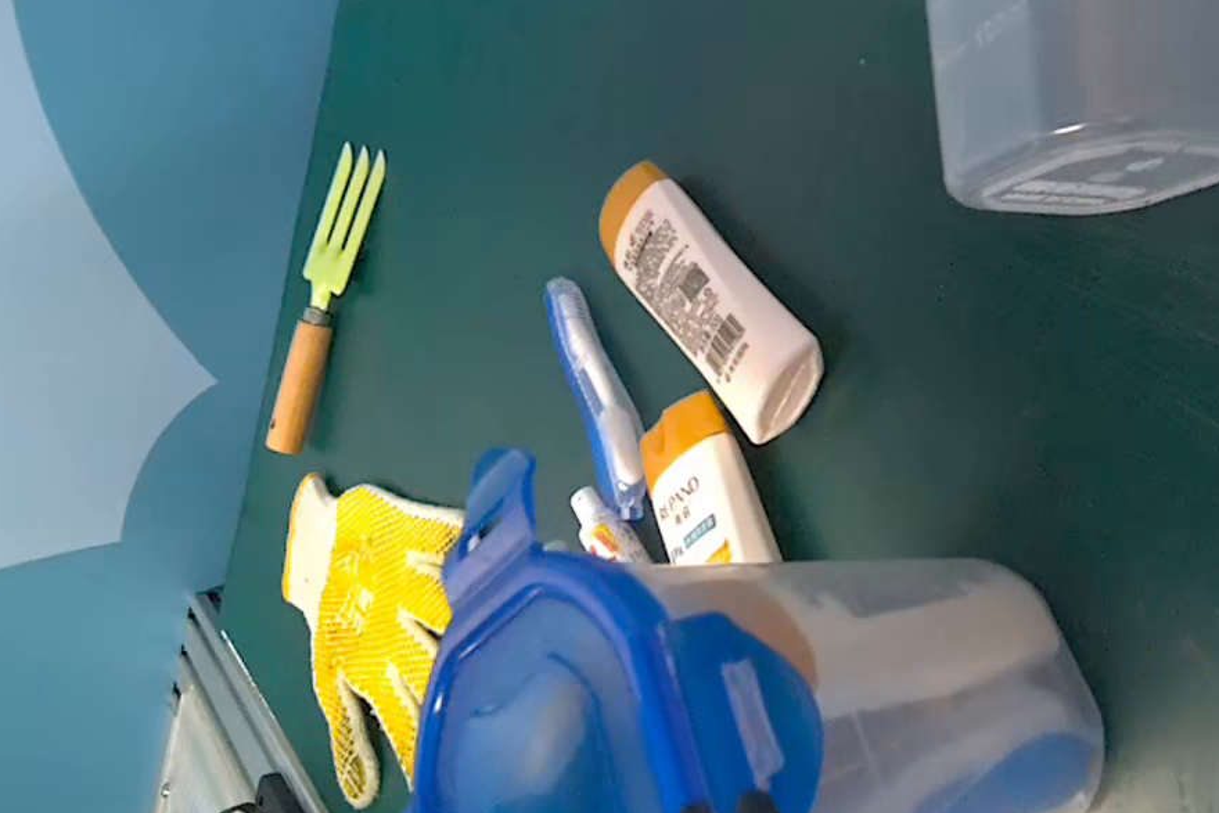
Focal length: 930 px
**Jaw opening for the white bottle at column 679, row 266, in centimeters?**
Approximately 3.6 centimeters

**Depth to the white bottle at column 679, row 266, please. [centimeters]**
Approximately 33.6 centimeters

**The yellow cap at column 642, row 173 is how far from the camera, in centimeters?**
Approximately 36.8 centimeters

**What's the 3D distance the white bottle at column 679, row 266 to the yellow cap at column 642, row 173, in centimeters?**
Approximately 5.1 centimeters

